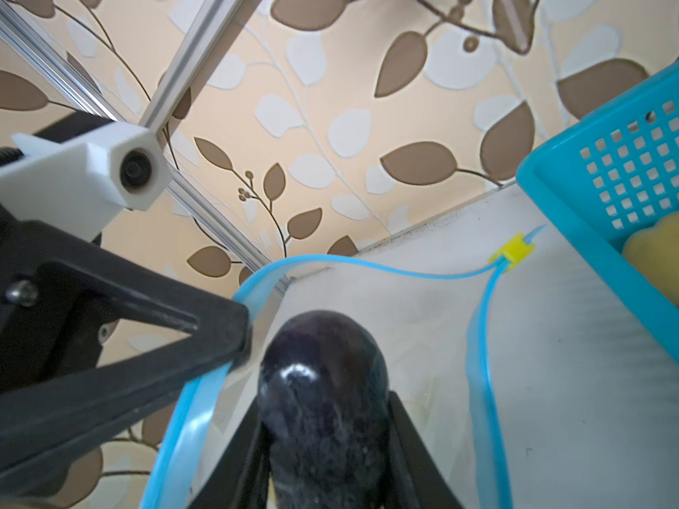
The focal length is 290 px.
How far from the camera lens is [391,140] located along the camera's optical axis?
0.447 meters

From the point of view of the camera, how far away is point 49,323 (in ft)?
0.279

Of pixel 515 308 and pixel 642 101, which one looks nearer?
pixel 642 101

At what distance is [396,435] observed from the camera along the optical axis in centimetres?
7.3

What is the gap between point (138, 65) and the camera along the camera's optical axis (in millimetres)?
461

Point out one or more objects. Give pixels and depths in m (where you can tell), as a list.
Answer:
- zipper (391,268)
- dark eggplant (324,387): 0.071 m

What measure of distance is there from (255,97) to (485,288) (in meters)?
0.422

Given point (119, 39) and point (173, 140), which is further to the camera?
point (173, 140)

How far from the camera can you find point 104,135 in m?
0.127

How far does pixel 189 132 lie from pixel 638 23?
2.079 feet

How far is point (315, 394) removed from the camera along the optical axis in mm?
71

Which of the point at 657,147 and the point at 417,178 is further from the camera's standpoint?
the point at 417,178

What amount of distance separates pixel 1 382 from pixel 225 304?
58mm

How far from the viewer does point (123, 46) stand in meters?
0.448

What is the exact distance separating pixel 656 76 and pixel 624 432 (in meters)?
0.243

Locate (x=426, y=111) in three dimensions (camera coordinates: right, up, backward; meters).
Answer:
(0.123, 0.192, -0.411)

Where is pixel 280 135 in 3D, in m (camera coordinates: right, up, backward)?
(-0.102, 0.193, -0.483)

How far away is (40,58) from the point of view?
0.464m
